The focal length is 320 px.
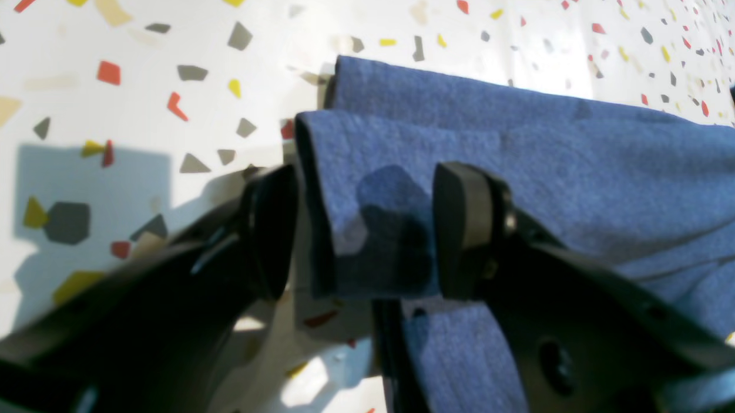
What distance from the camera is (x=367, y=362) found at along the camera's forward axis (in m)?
0.13

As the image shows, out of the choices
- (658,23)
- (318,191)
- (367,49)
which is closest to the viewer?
(318,191)

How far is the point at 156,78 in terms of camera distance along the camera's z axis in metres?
0.12

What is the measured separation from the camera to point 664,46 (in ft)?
0.79

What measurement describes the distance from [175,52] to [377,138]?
0.09 metres

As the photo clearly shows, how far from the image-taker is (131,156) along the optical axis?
0.12 meters

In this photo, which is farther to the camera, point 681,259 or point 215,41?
point 681,259

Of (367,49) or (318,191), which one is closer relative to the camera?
(318,191)

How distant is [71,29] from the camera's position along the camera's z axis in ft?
0.39

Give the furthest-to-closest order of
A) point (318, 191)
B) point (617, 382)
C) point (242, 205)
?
1. point (318, 191)
2. point (242, 205)
3. point (617, 382)

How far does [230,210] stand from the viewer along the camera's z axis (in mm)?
84

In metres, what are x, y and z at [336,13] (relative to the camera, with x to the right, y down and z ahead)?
(-0.015, -0.092, 0.153)

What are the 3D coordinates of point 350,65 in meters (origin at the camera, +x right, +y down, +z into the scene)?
(-0.007, -0.060, 0.137)

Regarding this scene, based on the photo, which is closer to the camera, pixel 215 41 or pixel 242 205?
pixel 242 205

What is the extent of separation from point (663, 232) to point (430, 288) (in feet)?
0.51

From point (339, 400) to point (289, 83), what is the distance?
0.13m

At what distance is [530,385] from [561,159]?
0.398 feet

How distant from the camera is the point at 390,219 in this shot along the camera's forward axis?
0.12 m

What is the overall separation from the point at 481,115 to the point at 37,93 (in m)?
0.17

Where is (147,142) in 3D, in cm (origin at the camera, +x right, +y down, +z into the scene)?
(-8.1, -2.4, 11.9)

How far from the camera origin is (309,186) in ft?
0.39

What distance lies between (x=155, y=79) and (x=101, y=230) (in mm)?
59

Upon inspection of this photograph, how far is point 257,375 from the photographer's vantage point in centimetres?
11.7
